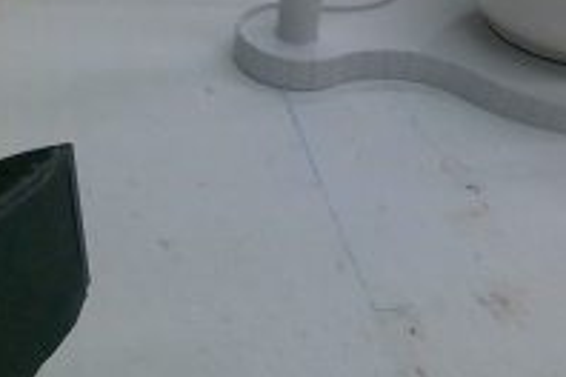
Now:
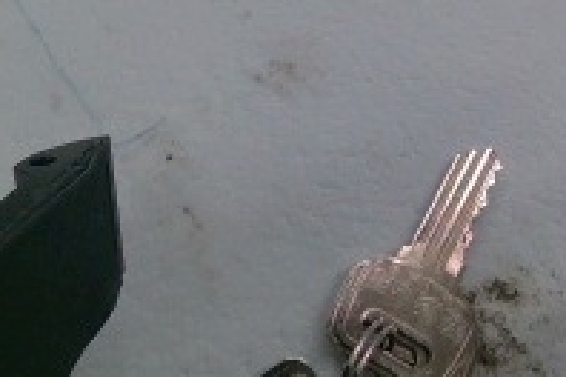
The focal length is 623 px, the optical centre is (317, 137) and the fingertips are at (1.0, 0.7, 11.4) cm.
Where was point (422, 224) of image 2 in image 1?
out of view
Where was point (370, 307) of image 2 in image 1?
out of view
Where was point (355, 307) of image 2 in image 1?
out of view
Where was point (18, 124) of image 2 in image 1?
[312, 270]
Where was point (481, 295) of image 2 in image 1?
out of view
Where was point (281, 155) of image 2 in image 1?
[492, 360]
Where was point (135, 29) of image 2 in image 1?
[400, 238]
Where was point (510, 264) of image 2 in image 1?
out of view
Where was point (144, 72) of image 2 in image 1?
[402, 268]
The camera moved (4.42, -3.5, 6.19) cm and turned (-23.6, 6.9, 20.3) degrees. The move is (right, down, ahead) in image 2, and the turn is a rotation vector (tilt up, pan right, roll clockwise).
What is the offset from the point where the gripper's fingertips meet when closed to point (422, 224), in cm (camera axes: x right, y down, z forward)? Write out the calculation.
Same point in image 1: out of view, so can't triangulate
Depth by eye ≈ 13.2 cm
Right of the camera = (x - centre x) · depth / focal length = (422 - 317) · 13.2 / 623 = 2.2 cm
Down from the camera = (y - centre y) · depth / focal length = (224 - 137) · 13.2 / 623 = 1.8 cm
From the fingertips = (right, down, depth) - fingertips = (2.2, 1.8, 13.2) - (1.0, 0.7, 11.4) = (1.2, 1.1, 1.8) cm
Is that point where the fingertips would close? maybe
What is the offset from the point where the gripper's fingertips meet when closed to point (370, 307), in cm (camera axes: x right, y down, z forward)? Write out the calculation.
Same point in image 1: out of view, so can't triangulate
Depth by eye ≈ 11.9 cm
Right of the camera = (x - centre x) · depth / focal length = (370 - 317) · 11.9 / 623 = 1.0 cm
Down from the camera = (y - centre y) · depth / focal length = (307 - 137) · 11.9 / 623 = 3.2 cm
From the fingertips = (right, down, depth) - fingertips = (1.0, 3.2, 11.9) - (1.0, 0.7, 11.4) = (0.0, 2.5, 0.5) cm
Is that point where the fingertips would close? no
